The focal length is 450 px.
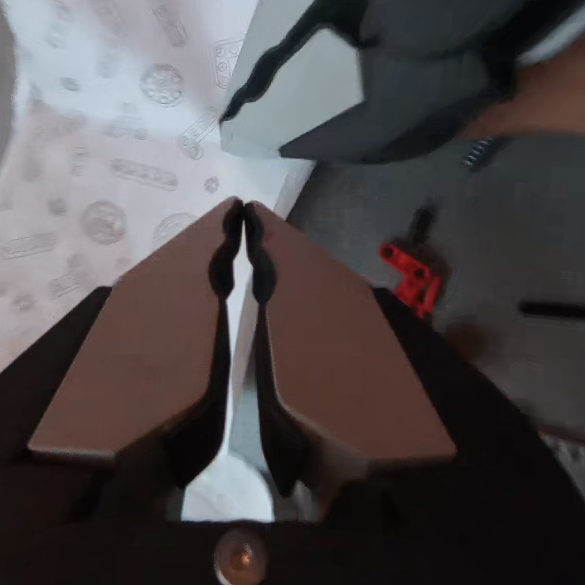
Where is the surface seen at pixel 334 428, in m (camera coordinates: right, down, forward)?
(0.005, 0.020, 0.071)

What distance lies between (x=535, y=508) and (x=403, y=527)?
0.058 ft

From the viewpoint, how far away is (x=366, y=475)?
6.7 centimetres

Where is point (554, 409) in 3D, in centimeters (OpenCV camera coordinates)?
(10.9, 4.7, 21.2)

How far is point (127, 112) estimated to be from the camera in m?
0.192

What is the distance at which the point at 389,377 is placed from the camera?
0.080m

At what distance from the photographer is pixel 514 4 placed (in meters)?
0.072

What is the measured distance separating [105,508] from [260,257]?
0.198 ft

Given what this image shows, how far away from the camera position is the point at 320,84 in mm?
117

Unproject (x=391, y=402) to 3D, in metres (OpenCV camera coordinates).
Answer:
(0.015, 0.017, 0.076)

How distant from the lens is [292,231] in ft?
0.376

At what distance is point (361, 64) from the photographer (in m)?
0.103

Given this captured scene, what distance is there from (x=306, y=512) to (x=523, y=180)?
17.9cm

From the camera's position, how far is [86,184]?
0.649 ft

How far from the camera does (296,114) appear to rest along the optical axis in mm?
127
